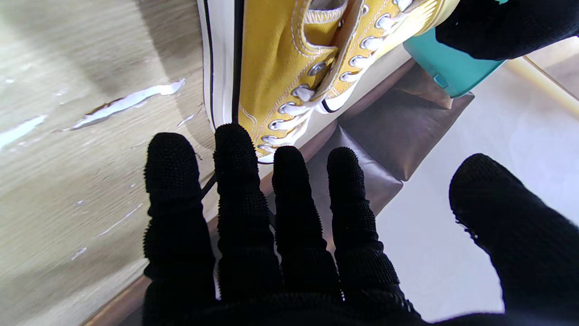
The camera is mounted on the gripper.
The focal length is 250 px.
* **depth at the spot at (x=241, y=31) (millimetres):** 104
* **the spot at (x=119, y=126) depth (millimetres):** 138
* **the spot at (x=182, y=102)/the spot at (x=393, y=93) farther from lens:** spot at (x=393, y=93)
* **the spot at (x=241, y=31) ↔ the spot at (x=393, y=93) distance (millimetres):** 600
* **distance between the spot at (x=119, y=126) and the spot at (x=211, y=43) (millimetres):** 71
* **the spot at (x=288, y=103) vs the spot at (x=417, y=189) closest:** spot at (x=288, y=103)
